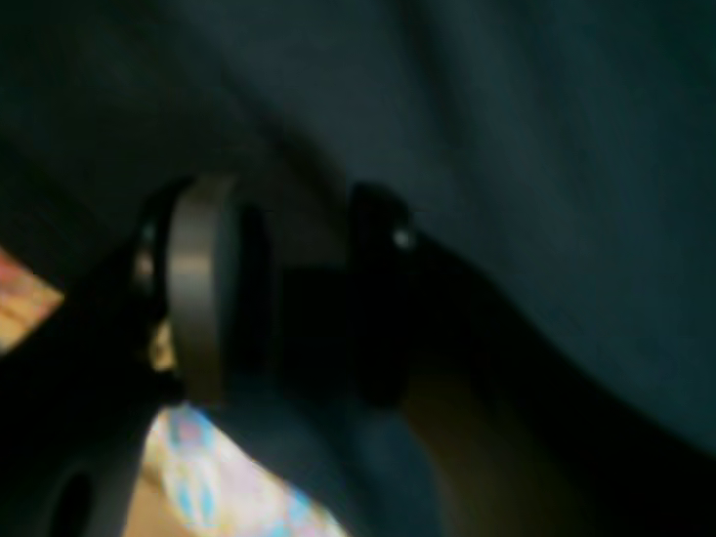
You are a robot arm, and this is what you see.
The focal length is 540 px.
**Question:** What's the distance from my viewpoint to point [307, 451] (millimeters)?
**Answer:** 158 millimeters

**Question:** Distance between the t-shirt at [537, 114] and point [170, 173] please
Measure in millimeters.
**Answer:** 99 millimeters

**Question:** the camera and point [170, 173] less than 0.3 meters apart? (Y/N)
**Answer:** Y

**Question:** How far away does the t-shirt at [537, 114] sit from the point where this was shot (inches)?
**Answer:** 5.8 inches

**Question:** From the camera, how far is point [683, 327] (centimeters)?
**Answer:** 15.8 centimeters

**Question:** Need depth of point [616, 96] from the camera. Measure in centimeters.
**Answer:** 14.7 centimeters

